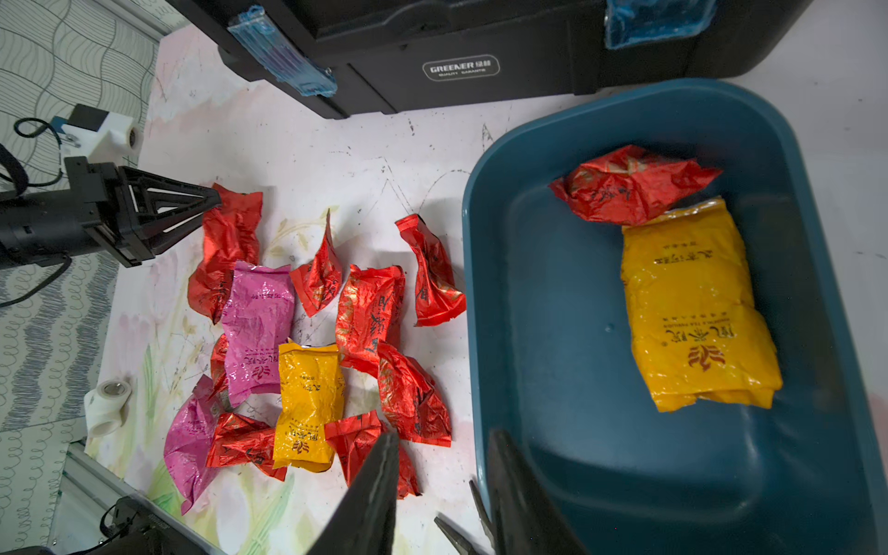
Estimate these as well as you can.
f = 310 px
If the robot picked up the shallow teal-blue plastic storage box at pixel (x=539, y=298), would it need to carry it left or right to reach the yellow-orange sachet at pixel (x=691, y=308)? Right.
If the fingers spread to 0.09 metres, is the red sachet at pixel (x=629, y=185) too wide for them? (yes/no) No.
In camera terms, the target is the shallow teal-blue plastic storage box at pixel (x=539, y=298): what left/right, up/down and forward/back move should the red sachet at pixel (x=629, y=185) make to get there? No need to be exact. Left: 0.04 metres / down: 0.07 metres / forward: 0.05 metres.
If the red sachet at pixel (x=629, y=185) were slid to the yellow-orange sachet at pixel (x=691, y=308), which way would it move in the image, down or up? Down.
